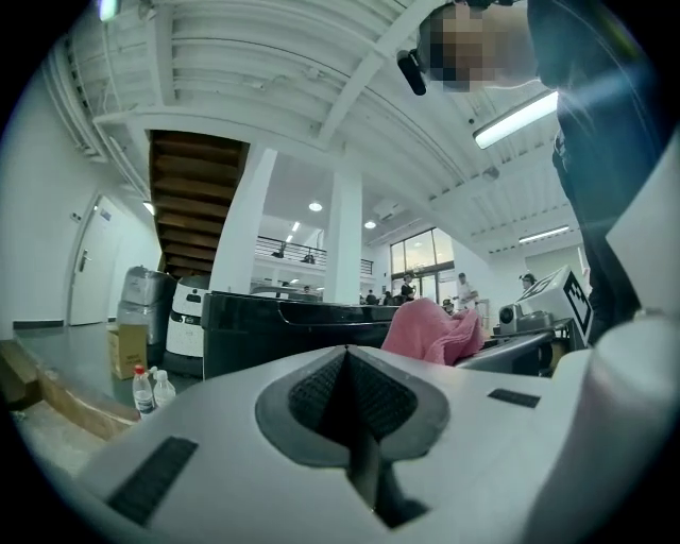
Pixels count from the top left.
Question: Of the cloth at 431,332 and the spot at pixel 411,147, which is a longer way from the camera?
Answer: the spot at pixel 411,147

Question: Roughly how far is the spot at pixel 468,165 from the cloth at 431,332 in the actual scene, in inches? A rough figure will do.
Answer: 98 in

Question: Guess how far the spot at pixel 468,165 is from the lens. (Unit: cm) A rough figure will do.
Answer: 154 cm

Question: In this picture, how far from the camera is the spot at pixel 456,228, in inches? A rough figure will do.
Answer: 108 in

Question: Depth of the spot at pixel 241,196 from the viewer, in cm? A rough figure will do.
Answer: 113 cm

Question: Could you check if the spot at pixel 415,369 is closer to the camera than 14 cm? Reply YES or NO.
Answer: YES

